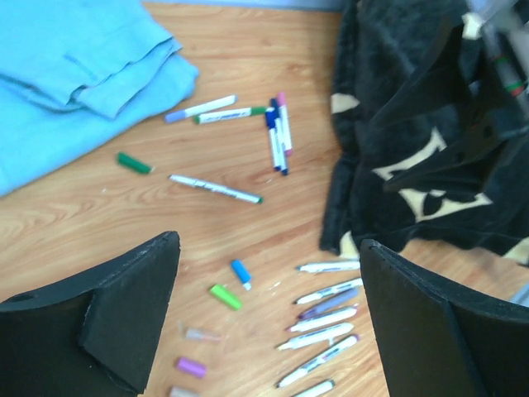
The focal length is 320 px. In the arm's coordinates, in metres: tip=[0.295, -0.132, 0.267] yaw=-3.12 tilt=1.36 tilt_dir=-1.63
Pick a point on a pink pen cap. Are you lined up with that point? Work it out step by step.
Pink pen cap: pixel (186, 365)
Going straight down, the gripper lands at: (183, 313)
Error right in the picture ≈ 0.010 m
Error up in the picture ≈ -0.054 m
Picture right, in the arm's axes = (cos(yaw), sin(yaw)) = (cos(-3.12), sin(-3.12)) = (-1.000, -0.022)
Picture up, in the arm's axes = (-sin(yaw), cos(yaw)) = (0.022, -1.000)
Move = error right × picture right + error up × picture up = 0.010 × (-1.000, -0.022) + (-0.054) × (0.022, -1.000) = (-0.011, 0.054) m
Goal = tip + move = (0.295, -0.132) + (-0.011, 0.054) = (0.284, -0.078) m
Length of the move = √((-0.011)² + 0.054²) = 0.055 m
Lined up (within 0.02 m)? 0.055 ≥ 0.02, so no
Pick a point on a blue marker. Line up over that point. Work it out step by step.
Blue marker: pixel (237, 266)
Going straight down, the gripper lands at: (183, 313)
Error right in the picture ≈ 0.058 m
Error up in the picture ≈ 0.060 m
Picture right, in the arm's axes = (cos(yaw), sin(yaw)) = (cos(-3.12), sin(-3.12)) = (-1.000, -0.022)
Picture up, in the arm's axes = (-sin(yaw), cos(yaw)) = (0.022, -1.000)
Move = error right × picture right + error up × picture up = 0.058 × (-1.000, -0.022) + 0.060 × (0.022, -1.000) = (-0.057, -0.061) m
Goal = tip + move = (0.295, -0.132) + (-0.057, -0.061) = (0.238, -0.193) m
Length of the move = √((-0.057)² + (-0.061)²) = 0.083 m
Lined up to begin with (within 0.02 m)? 0.083 ≥ 0.02, so no
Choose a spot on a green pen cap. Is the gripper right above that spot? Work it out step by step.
Green pen cap: pixel (217, 289)
Going straight down, the gripper lands at: (183, 313)
Error right in the picture ≈ 0.036 m
Error up in the picture ≈ 0.028 m
Picture right, in the arm's axes = (cos(yaw), sin(yaw)) = (cos(-3.12), sin(-3.12)) = (-1.000, -0.022)
Picture up, in the arm's axes = (-sin(yaw), cos(yaw)) = (0.022, -1.000)
Move = error right × picture right + error up × picture up = 0.036 × (-1.000, -0.022) + 0.028 × (0.022, -1.000) = (-0.035, -0.029) m
Goal = tip + move = (0.295, -0.132) + (-0.035, -0.029) = (0.260, -0.161) m
Length of the move = √((-0.035)² + (-0.029)²) = 0.045 m
Lined up (within 0.02 m)? 0.045 ≥ 0.02, so no
